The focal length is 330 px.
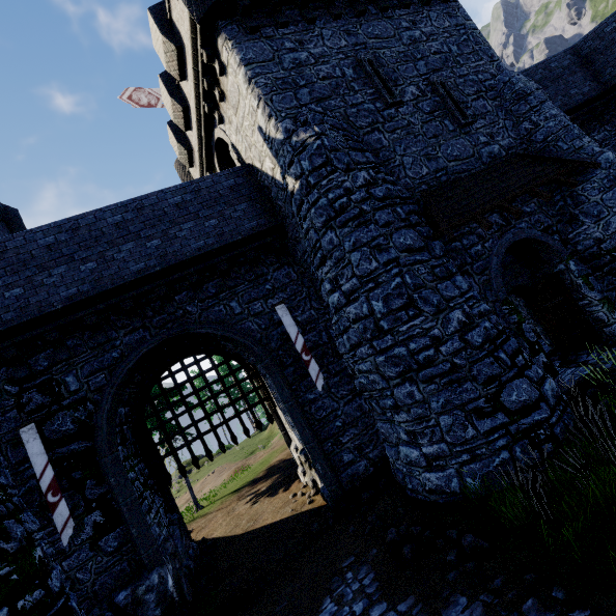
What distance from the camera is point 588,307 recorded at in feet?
34.1

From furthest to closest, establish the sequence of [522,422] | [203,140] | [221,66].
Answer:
[203,140] > [221,66] > [522,422]

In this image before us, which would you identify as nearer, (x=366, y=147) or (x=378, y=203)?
(x=378, y=203)

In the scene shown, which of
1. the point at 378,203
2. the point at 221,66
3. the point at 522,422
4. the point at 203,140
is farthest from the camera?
the point at 203,140

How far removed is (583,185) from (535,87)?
13.8 feet

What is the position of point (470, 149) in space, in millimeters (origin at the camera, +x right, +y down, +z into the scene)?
(5164, -5051, 10588)

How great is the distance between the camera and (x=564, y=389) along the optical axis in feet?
29.1

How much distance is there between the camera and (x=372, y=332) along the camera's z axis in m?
7.90

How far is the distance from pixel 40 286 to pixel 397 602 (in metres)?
10.8

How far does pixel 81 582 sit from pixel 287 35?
619 inches

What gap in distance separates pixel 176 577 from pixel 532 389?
33.7ft

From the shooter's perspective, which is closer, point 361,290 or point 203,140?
point 361,290

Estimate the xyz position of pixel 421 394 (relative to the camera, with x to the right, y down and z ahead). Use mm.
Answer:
(2513, 1914, 7487)

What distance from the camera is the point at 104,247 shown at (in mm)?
9586

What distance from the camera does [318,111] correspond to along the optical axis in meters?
9.23

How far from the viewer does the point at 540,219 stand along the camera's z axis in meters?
10.6

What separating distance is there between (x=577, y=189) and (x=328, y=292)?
8.81 metres

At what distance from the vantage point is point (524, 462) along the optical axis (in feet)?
22.4

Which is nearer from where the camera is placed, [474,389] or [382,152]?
[474,389]

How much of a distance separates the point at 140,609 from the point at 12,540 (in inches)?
154

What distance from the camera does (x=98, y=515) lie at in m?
8.42

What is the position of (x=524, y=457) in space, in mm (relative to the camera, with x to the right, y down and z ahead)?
(3894, 2696, 6163)

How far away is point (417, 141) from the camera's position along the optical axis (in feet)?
33.1
